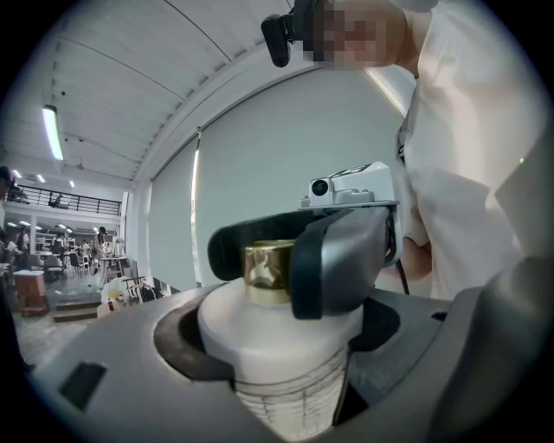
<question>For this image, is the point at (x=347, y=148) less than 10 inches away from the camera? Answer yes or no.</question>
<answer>no</answer>
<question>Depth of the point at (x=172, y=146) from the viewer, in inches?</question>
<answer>55 inches</answer>
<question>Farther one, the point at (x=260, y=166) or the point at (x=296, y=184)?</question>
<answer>the point at (x=260, y=166)</answer>
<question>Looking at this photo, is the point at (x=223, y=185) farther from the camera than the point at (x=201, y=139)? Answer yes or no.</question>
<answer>no</answer>
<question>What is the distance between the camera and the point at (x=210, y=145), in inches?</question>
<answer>44 inches</answer>
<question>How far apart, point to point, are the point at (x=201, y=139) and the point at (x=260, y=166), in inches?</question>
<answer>40 inches</answer>
